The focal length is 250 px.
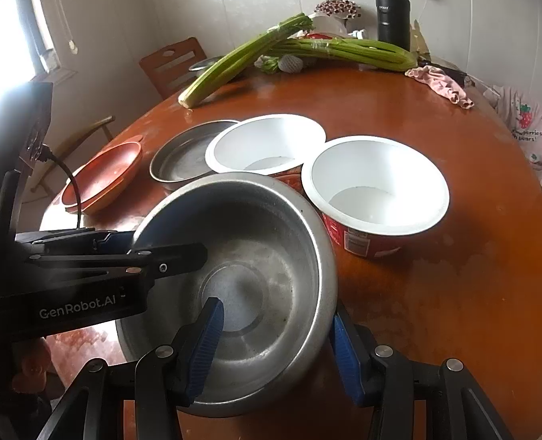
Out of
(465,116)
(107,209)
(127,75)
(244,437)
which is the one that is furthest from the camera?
(127,75)

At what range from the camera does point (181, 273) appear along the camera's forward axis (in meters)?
0.14

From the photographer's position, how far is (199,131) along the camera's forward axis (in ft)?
1.13

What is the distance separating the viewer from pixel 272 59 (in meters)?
0.55

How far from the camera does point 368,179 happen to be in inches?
8.36

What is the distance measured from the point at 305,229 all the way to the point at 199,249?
6.8cm

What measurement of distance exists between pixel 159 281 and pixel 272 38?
1.895ft

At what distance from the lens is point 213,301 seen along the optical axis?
0.11 meters

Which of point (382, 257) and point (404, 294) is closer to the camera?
point (404, 294)

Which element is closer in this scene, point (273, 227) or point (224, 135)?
point (273, 227)

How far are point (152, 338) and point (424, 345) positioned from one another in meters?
0.18

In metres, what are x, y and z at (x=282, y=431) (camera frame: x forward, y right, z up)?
(0.108, 0.006, -0.126)

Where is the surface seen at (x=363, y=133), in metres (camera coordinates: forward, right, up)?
(0.301, 0.123, 0.118)

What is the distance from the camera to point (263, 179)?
14.3cm

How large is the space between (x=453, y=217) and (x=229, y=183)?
20.4cm

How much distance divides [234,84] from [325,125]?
13.46 inches

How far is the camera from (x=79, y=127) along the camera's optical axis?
856 millimetres

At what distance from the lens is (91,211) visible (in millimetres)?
266

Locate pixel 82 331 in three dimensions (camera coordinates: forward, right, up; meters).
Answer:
(0.171, -0.187, -0.104)

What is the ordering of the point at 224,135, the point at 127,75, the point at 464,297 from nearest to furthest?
the point at 464,297 → the point at 224,135 → the point at 127,75

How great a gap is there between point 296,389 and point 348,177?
6.86 inches

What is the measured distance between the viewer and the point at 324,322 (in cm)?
9.8

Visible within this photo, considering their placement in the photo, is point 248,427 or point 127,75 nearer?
point 248,427
